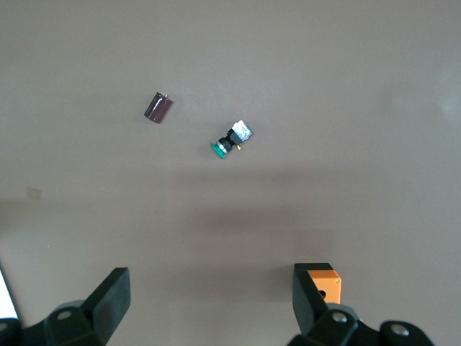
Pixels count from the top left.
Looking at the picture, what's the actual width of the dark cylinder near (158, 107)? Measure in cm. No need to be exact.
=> 3 cm
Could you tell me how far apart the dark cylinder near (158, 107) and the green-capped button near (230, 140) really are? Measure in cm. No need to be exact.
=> 15 cm
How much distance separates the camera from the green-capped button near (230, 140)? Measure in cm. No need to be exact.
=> 53 cm
